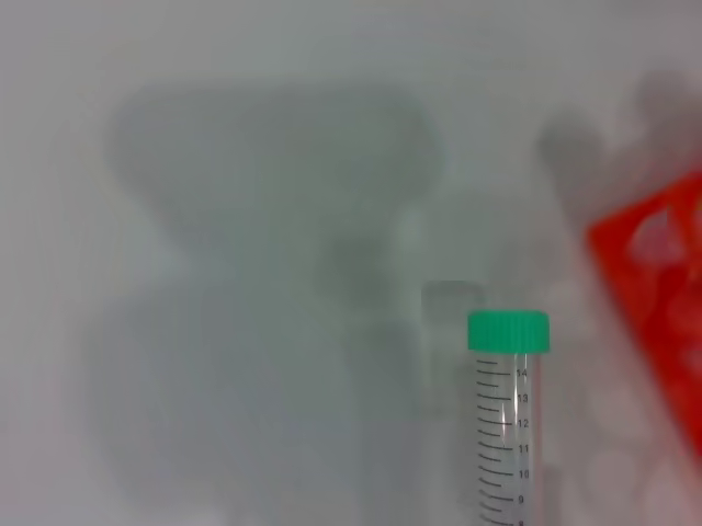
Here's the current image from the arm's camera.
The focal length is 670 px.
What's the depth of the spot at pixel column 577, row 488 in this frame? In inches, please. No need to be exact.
about 9 inches
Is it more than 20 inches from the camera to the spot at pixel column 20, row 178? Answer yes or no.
no
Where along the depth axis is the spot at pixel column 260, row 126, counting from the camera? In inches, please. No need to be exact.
about 9 inches
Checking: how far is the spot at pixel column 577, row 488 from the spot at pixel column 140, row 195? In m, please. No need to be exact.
about 0.17 metres
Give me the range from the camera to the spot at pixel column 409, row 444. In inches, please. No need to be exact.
about 9 inches
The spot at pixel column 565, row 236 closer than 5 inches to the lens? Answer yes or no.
no
